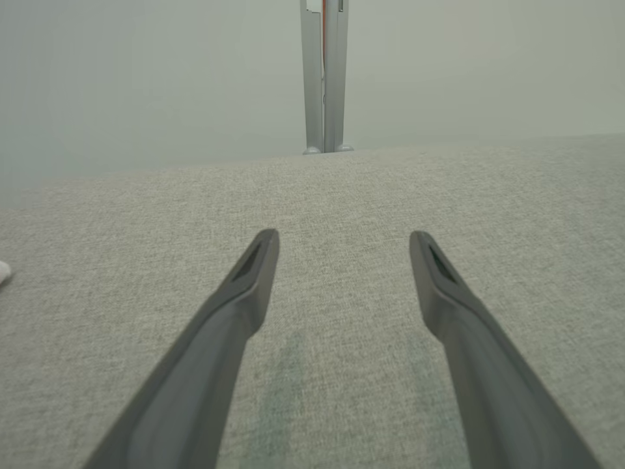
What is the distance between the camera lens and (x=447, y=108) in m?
0.620

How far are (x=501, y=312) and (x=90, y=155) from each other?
632 mm

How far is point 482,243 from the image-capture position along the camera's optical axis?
171mm

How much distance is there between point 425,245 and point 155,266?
13.7cm

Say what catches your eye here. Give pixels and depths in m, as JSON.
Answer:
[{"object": "grey upright post", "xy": [323, 72], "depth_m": 0.541}]

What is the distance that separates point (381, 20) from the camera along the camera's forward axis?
0.504m

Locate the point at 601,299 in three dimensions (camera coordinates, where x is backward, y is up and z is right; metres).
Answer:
(-0.138, -0.031, 0.135)

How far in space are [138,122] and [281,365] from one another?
540 millimetres

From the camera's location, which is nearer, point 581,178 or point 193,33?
point 581,178

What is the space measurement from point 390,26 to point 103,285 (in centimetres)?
56.4

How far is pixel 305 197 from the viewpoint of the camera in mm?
217

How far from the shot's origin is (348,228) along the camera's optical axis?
18.7 centimetres

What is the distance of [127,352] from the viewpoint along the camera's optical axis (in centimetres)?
13.0

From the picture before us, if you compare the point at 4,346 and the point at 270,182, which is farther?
the point at 270,182

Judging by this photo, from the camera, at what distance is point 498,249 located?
16.7cm

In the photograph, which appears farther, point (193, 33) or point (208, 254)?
point (193, 33)

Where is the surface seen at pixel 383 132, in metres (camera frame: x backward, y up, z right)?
(-0.627, 0.206, 0.145)

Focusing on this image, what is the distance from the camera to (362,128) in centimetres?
61.3
